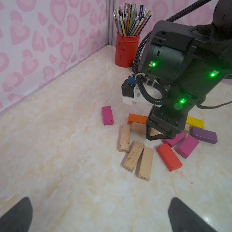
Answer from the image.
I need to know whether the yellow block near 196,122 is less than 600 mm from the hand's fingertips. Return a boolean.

true

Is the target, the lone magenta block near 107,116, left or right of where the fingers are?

Looks like right.

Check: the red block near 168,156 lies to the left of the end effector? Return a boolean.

false

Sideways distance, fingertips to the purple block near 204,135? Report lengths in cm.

Roughly 27.8 cm right for the purple block near 204,135.

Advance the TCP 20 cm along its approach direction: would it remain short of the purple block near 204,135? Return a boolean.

true

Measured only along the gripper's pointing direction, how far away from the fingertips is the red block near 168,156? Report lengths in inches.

Approximately 8.2 in.

